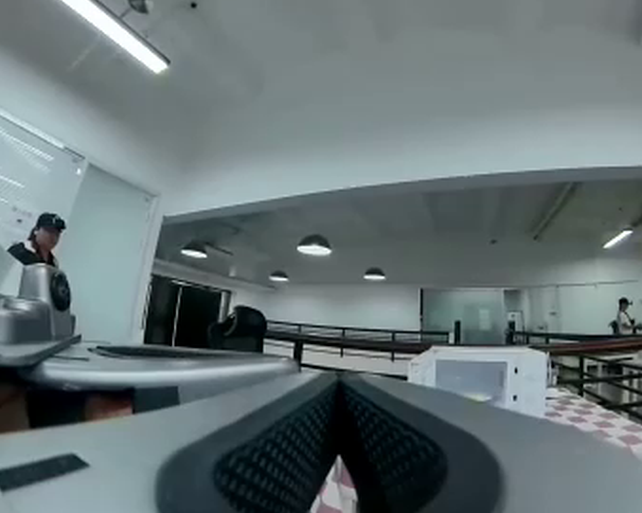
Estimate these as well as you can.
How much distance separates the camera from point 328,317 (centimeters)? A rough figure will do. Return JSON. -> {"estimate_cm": 664}
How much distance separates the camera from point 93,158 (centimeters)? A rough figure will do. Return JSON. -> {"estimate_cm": 252}
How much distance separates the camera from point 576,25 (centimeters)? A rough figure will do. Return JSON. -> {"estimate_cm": 160}
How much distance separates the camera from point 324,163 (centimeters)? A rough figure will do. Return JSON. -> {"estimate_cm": 248}
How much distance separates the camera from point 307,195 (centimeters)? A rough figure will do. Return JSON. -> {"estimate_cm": 250}
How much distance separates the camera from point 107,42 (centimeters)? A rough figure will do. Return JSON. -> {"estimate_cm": 207}
